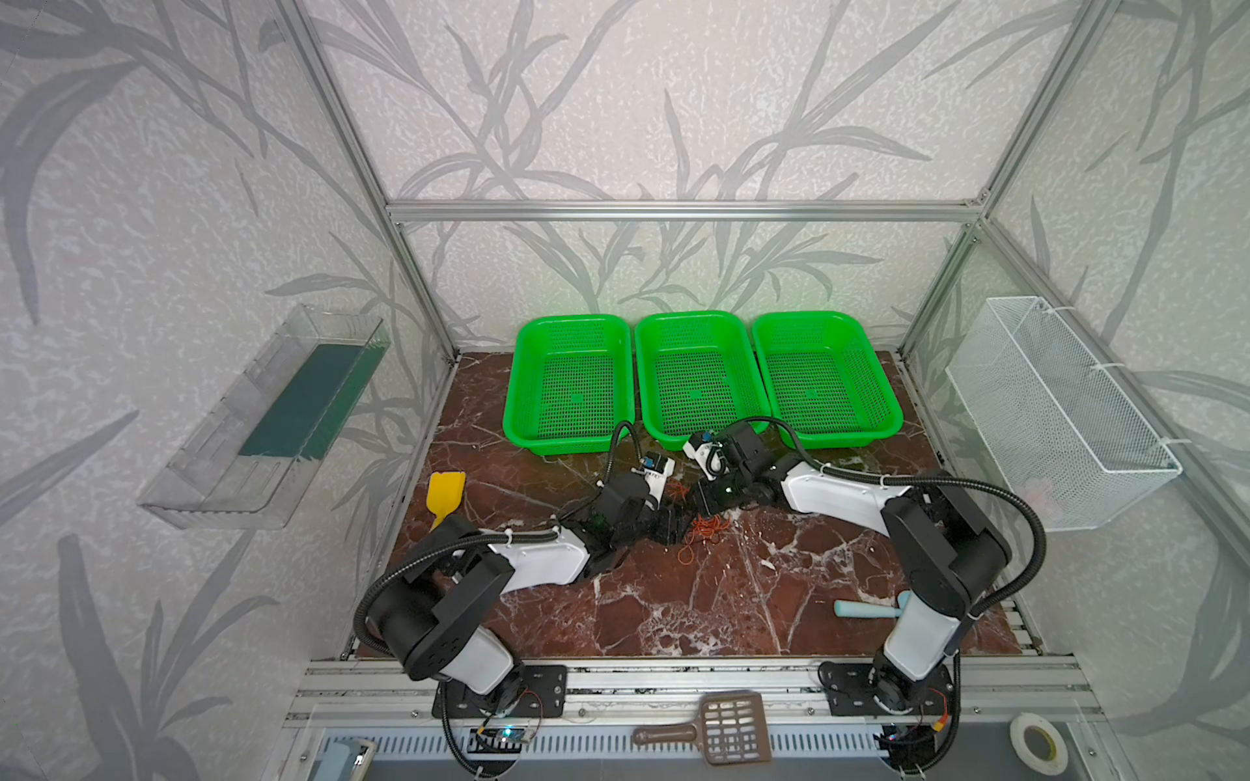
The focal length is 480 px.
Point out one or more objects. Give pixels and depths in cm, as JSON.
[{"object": "orange cable", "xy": [724, 538], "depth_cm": 92.0}, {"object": "brown slotted spatula", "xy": [731, 729], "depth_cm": 72.5}, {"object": "white wire mesh basket", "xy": [1083, 465], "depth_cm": 62.1}, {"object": "white tape roll", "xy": [1023, 720], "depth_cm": 71.9}, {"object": "aluminium rail base", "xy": [996, 692], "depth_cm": 76.8}]
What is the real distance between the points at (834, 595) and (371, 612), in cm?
72.5
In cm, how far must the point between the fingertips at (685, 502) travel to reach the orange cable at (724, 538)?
10.4
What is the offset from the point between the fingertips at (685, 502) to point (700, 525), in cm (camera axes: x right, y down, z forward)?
2.9, 4.0, -1.2
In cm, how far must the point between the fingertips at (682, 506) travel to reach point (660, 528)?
10.5
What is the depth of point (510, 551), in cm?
51.0
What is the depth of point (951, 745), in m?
0.70
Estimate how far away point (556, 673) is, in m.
0.76
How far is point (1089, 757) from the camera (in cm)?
70.1
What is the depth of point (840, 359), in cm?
120.2
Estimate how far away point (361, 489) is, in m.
0.92
